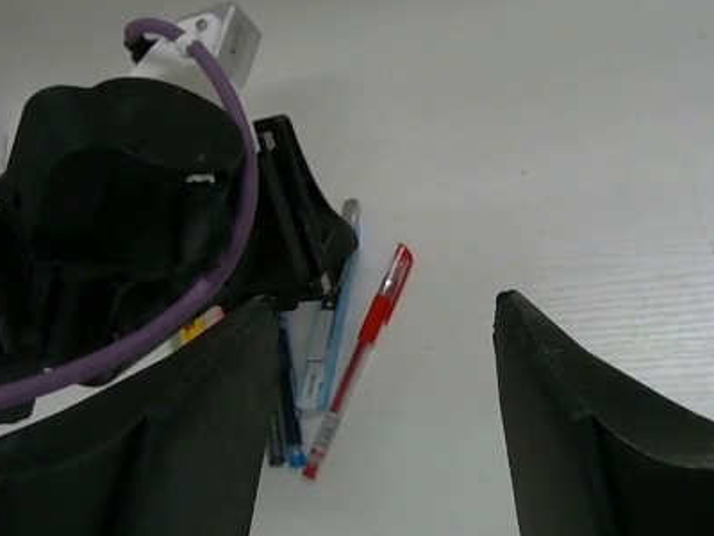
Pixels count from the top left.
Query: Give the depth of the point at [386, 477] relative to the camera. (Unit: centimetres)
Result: 39.8
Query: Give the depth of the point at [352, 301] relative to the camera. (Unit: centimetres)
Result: 44.9
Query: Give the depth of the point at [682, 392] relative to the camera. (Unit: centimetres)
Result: 36.0
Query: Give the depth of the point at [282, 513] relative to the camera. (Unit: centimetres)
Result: 41.1
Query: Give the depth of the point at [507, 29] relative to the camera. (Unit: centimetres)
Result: 49.4
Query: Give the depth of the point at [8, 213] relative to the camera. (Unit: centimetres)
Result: 24.8
